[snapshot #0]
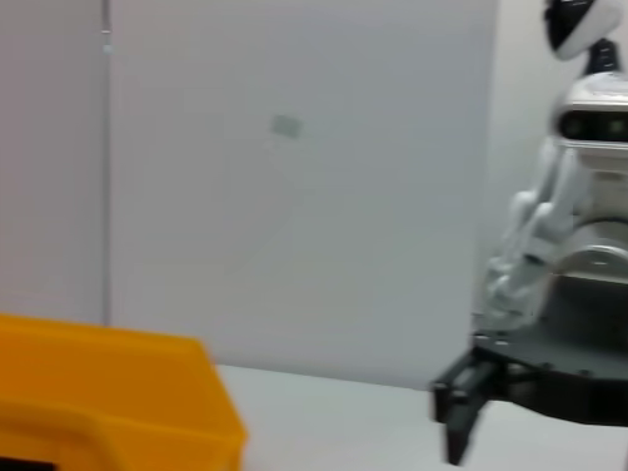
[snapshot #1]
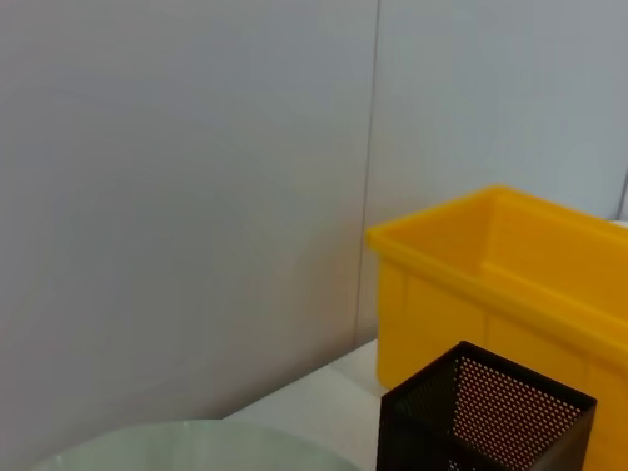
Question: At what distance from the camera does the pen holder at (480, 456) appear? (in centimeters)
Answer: 31.5 centimeters

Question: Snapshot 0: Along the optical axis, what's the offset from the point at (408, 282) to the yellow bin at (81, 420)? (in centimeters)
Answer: -43.8 centimeters

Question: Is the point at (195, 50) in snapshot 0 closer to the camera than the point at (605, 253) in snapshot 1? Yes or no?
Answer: no

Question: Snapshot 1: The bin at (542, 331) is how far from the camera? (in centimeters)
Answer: 41.3 centimeters

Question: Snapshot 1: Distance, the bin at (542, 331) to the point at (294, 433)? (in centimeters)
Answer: 17.4 centimeters

